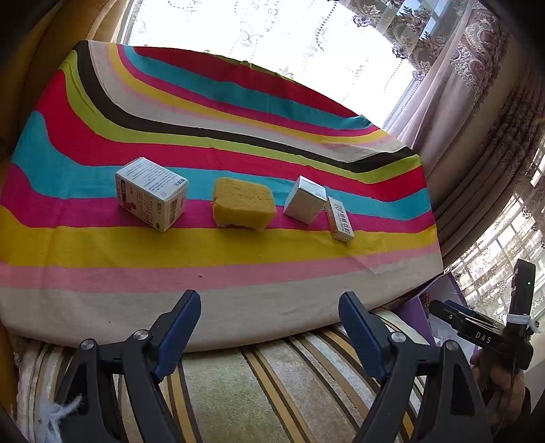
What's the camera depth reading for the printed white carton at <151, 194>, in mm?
152mm
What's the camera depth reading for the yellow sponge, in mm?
204mm
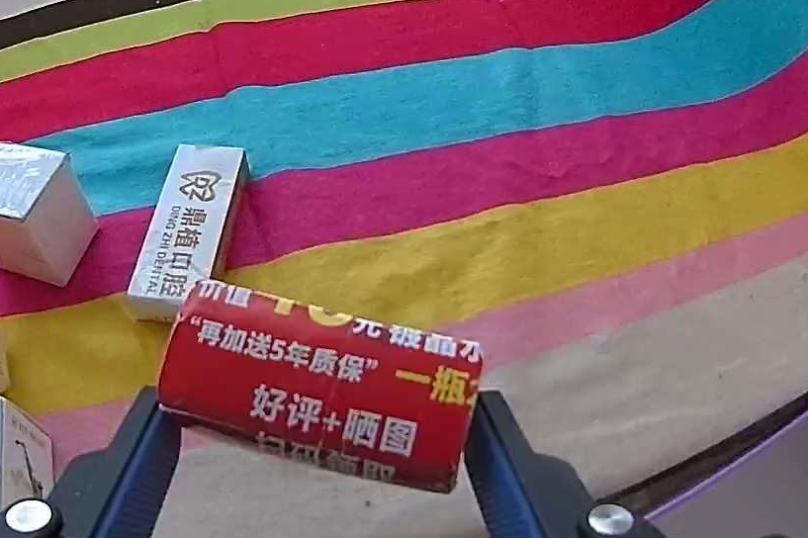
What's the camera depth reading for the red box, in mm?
94mm
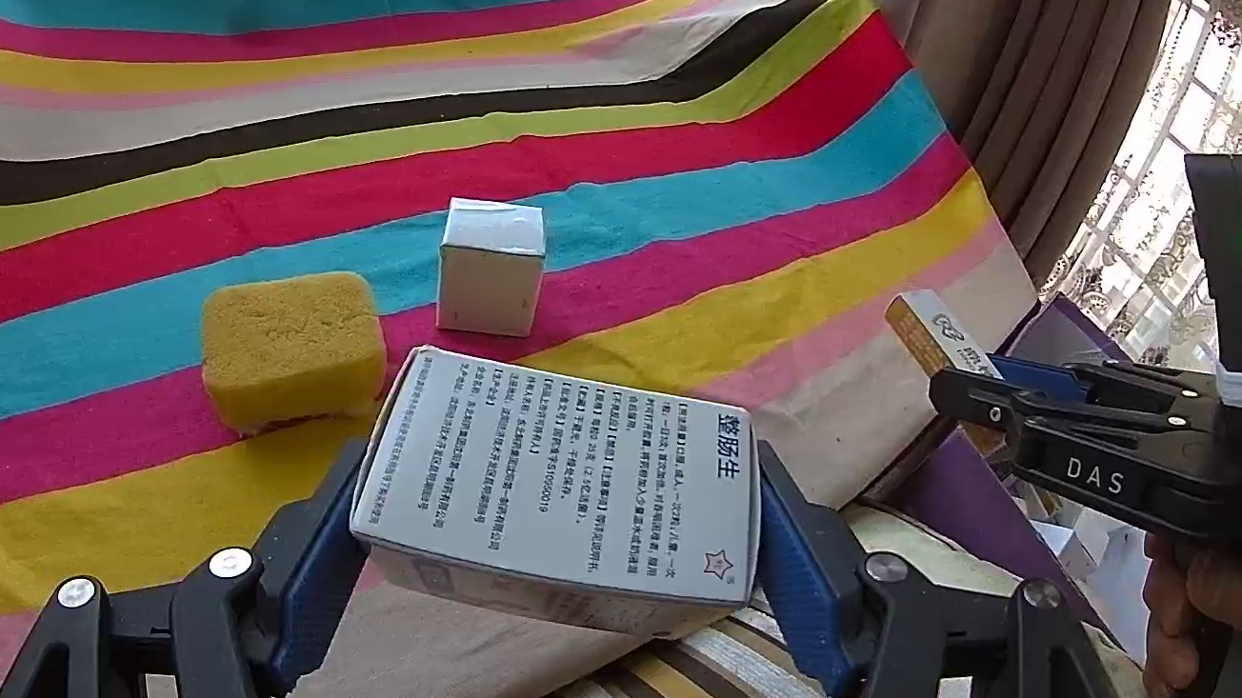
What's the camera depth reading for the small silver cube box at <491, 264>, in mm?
222mm
